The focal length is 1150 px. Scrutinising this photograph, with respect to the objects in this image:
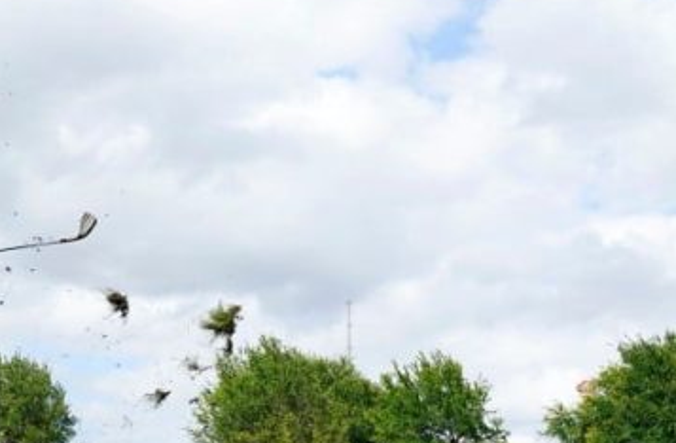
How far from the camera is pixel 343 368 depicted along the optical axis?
2933 inches

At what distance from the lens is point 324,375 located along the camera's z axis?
233 ft

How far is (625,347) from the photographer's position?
7476 centimetres

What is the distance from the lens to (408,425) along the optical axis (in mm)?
67060

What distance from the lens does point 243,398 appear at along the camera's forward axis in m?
65.2

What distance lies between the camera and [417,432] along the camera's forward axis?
67.1 meters

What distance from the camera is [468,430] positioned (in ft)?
219

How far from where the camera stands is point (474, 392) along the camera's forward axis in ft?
222

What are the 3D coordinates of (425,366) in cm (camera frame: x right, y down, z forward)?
(499, 837, 6825)

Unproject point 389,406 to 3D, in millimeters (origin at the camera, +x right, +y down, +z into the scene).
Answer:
(2902, 10696, 68310)

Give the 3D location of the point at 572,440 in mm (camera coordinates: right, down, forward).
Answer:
(15745, 14690, 80386)

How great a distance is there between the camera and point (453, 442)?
67.1 m
